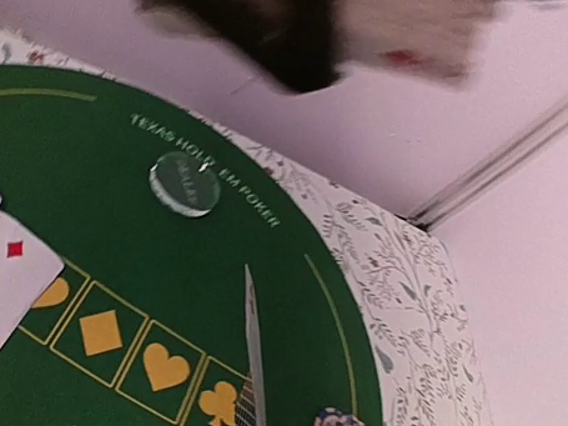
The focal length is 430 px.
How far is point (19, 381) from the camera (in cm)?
19.6
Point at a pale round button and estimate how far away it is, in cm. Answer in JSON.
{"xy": [184, 183], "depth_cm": 33.5}
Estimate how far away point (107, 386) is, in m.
0.23
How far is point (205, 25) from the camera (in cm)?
8.5
